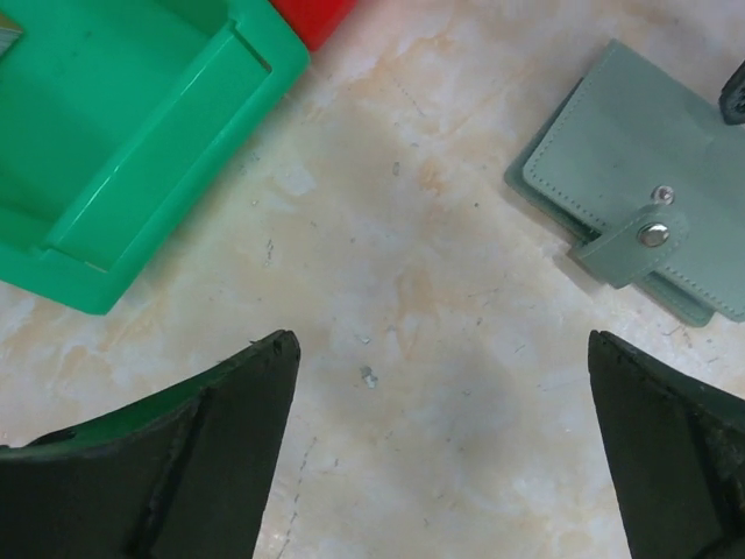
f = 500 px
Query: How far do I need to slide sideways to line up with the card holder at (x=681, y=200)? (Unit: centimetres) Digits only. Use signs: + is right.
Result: 9.5
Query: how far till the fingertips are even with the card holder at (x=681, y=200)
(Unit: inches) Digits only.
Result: 2.7
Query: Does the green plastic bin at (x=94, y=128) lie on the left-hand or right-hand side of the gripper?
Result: left
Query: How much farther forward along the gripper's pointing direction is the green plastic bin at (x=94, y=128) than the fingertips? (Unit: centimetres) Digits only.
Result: 9.6
